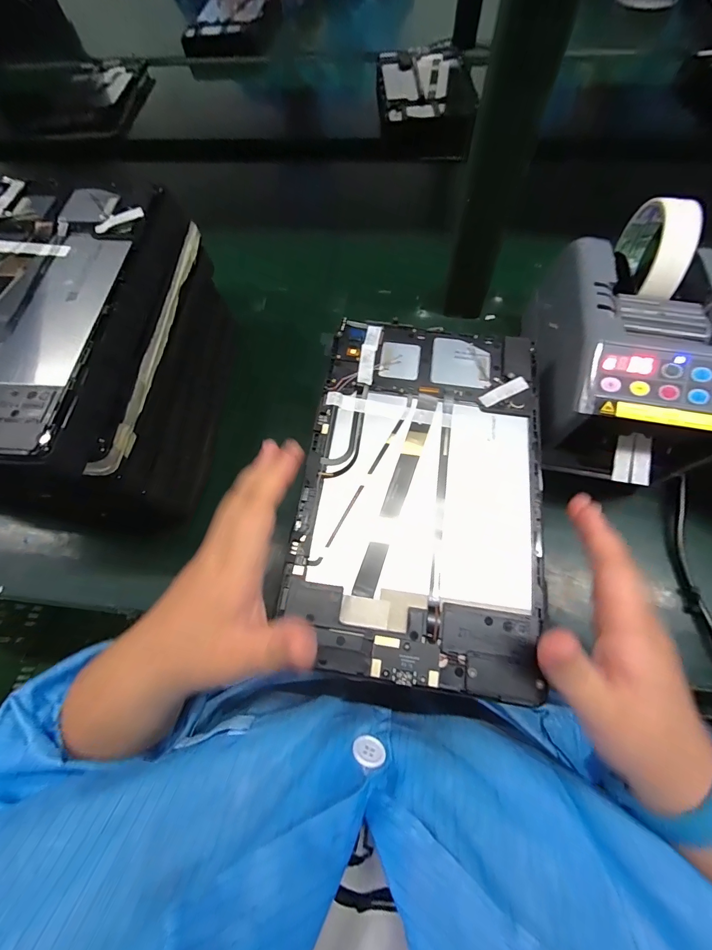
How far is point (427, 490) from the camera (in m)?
0.23
